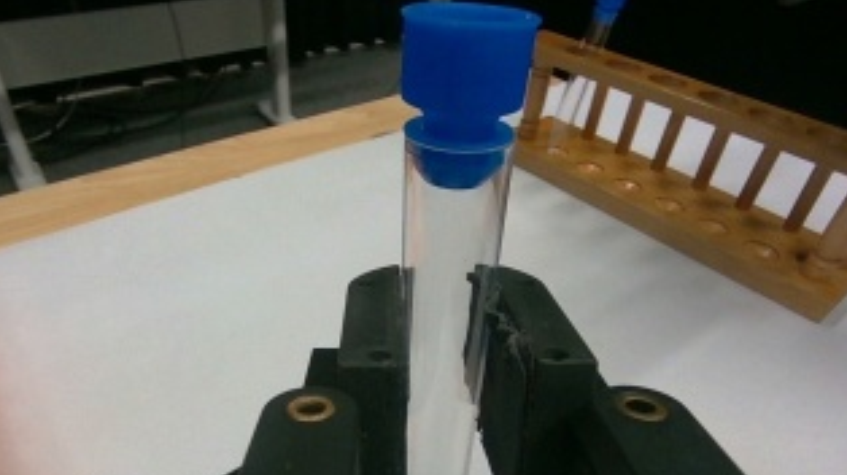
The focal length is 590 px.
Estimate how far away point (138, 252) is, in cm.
33.2
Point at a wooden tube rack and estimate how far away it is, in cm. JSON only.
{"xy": [797, 263], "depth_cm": 32.9}
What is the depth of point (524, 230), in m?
0.367
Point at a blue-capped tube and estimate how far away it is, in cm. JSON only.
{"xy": [468, 41], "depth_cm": 6.0}
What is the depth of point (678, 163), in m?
0.442
